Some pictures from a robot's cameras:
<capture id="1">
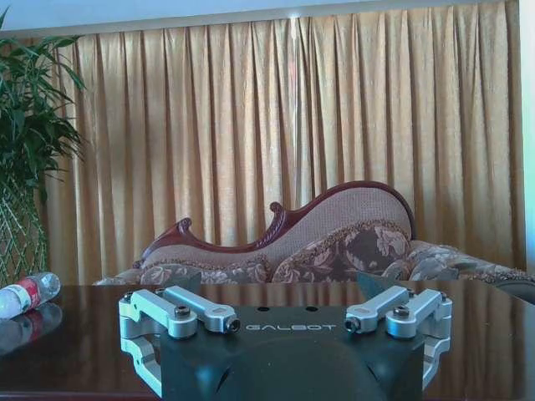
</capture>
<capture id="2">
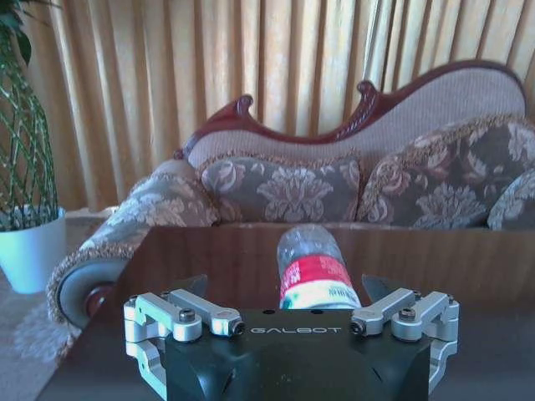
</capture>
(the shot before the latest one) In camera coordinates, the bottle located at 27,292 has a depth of 0.66 metres.
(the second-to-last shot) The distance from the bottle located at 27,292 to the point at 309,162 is 2.06 metres.
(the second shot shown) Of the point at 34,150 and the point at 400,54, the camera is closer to the point at 34,150.
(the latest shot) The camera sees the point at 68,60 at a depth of 1.87 metres.
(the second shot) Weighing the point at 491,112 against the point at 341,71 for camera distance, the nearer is the point at 491,112.
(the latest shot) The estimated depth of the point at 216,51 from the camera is 1.91 metres.
